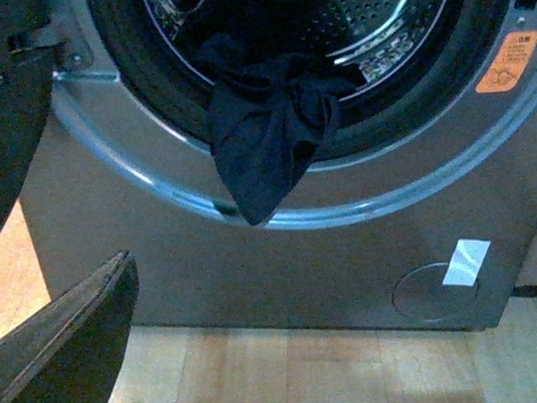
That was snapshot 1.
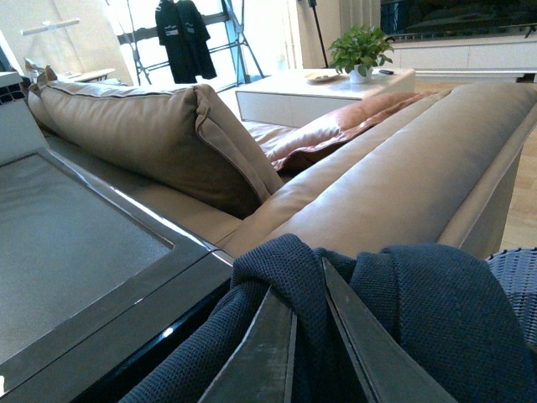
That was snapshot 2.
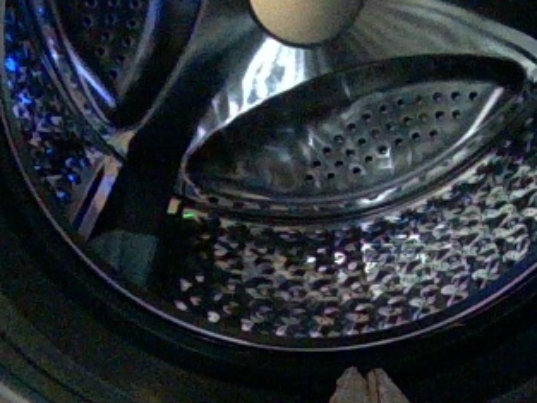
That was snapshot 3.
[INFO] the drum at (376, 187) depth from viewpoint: 779 millimeters
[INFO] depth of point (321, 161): 776 millimeters
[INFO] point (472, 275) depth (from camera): 644 millimeters
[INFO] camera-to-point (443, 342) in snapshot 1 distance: 737 millimeters
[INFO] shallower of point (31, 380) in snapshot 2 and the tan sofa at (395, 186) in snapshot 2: Point (31, 380) in snapshot 2
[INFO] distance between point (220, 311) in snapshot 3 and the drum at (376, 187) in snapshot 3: 238 millimeters
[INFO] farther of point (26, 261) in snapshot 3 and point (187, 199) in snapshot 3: Point (187, 199) in snapshot 3
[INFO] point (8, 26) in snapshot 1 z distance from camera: 418 millimeters
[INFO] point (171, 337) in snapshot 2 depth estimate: 176 millimeters
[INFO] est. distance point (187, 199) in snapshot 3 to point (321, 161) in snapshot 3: 156 millimeters
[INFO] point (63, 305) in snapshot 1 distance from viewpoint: 84 millimeters
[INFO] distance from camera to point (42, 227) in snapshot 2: 309 millimeters
